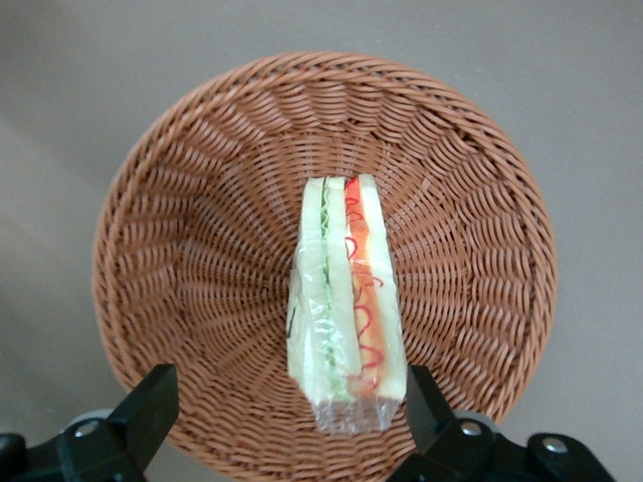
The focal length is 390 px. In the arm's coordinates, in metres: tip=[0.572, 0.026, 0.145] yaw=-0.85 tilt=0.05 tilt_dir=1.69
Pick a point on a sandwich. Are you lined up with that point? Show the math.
Sandwich: pixel (345, 301)
Spot straight below the gripper: (301, 342)
Error right in the image ≈ 0.021 m
Error up in the image ≈ 0.018 m
Image right, in the arm's axes = (cos(yaw), sin(yaw)) = (cos(-0.85), sin(-0.85)) = (0.660, -0.751)
Image up, in the arm's axes = (-sin(yaw), cos(yaw)) = (0.751, 0.660)
Move = error right · image right + error up · image up = 0.021 · (0.660, -0.751) + 0.018 · (0.751, 0.660) = (0.027, -0.004) m
Goal = tip + move = (0.572, 0.026) + (0.027, -0.004) = (0.599, 0.022) m
Length of the move = √(0.027² + (-0.004)²) = 0.027 m
Lined up (within 0.02 m)? 0.027 ≥ 0.02, so no
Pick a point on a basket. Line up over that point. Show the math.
Basket: pixel (201, 230)
Spot straight below the gripper: (301, 342)
Error right in the image ≈ -0.082 m
Error up in the image ≈ 0.048 m
Image right, in the arm's axes = (cos(yaw), sin(yaw)) = (cos(-0.85), sin(-0.85)) = (0.660, -0.751)
Image up, in the arm's axes = (-sin(yaw), cos(yaw)) = (0.751, 0.660)
Move = error right · image right + error up · image up = -0.082 · (0.660, -0.751) + 0.048 · (0.751, 0.660) = (-0.018, 0.093) m
Goal = tip + move = (0.572, 0.026) + (-0.018, 0.093) = (0.554, 0.119) m
Length of the move = √((-0.018)² + 0.093²) = 0.095 m
Lined up to begin with (within 0.02 m)? 0.095 ≥ 0.02, so no
